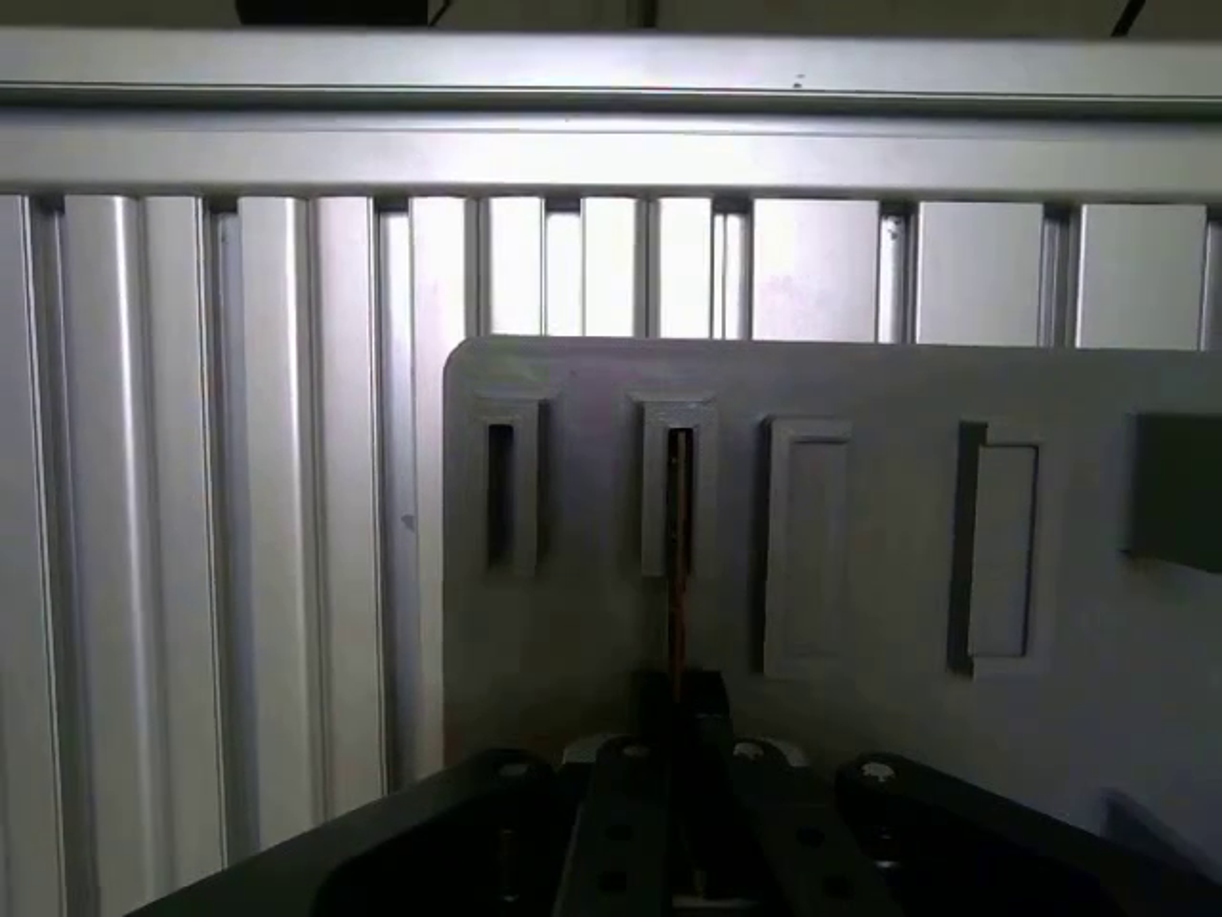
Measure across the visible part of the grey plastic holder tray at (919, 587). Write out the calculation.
Physical size ≈ 9.8 cm
Opposite edges: (829, 764), (840, 344)
Apparent size = √((840 − 829)² + (764 − 344)²) = 420 px
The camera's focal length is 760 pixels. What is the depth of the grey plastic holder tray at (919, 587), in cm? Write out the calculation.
Depth = focal length × physical size ÷ apparent size = 760 × 9.8 ÷ 420 = 17.7 cm
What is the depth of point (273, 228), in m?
0.173
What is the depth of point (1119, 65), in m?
0.175
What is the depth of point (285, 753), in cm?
18.2
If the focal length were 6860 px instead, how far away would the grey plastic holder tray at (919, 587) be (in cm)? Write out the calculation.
Depth = focal length × physical size ÷ apparent size = 6860 × 9.8 ÷ 420 = 160.1 cm
